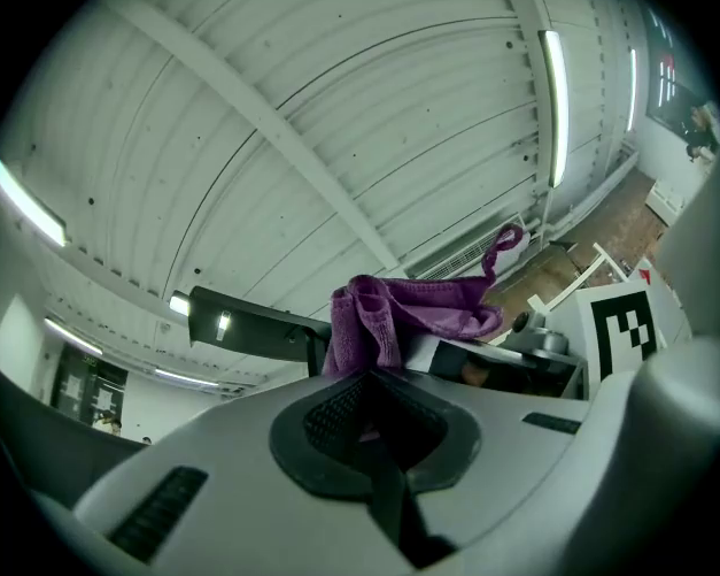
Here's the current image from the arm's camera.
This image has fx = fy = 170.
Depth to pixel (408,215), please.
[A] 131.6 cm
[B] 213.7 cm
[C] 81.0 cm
[A] 131.6 cm
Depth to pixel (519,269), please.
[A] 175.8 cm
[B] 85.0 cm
[A] 175.8 cm
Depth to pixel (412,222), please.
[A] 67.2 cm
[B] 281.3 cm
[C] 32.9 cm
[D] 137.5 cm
[D] 137.5 cm
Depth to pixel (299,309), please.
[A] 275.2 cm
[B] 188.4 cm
[B] 188.4 cm
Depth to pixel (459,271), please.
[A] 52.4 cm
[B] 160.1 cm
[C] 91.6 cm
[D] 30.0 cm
[B] 160.1 cm
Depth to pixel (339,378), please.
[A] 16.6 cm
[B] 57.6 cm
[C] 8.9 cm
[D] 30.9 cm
[C] 8.9 cm
